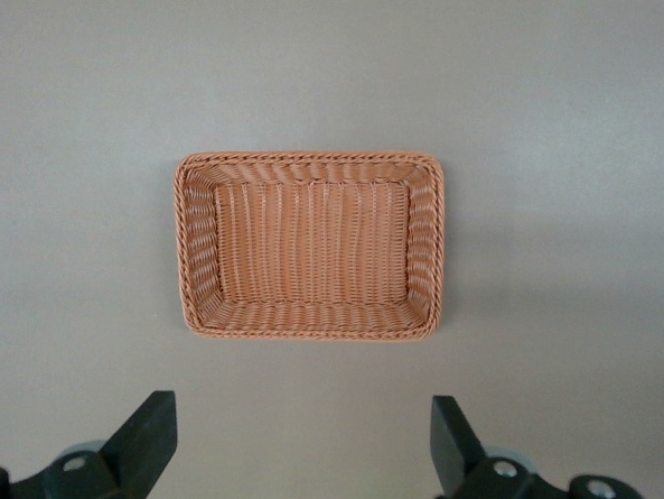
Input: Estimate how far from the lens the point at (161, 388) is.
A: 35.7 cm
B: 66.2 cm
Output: B
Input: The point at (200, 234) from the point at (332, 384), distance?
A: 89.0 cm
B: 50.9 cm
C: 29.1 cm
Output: C
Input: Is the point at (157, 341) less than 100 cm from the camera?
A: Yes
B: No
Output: A
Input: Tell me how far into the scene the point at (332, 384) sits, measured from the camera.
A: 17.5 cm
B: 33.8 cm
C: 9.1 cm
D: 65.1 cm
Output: D
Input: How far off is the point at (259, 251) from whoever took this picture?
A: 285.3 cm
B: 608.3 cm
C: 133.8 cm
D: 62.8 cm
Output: D
